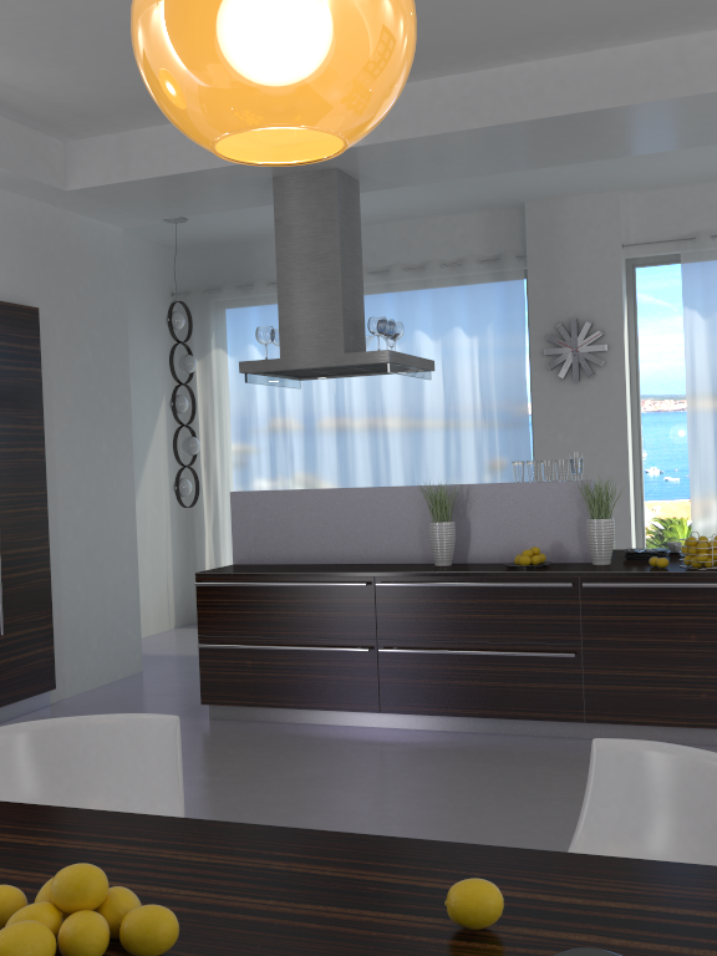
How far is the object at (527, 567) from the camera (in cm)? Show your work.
Edge pixels: (505, 566), (549, 566)
Actual span ~ 23.6 cm
Span in pixels = 549 - 505 = 44 px
Focal length ~ 1100 px
Depth = focal length * actual span / span in pixels = 1100 * 23.6 / 44 = 590.0 cm
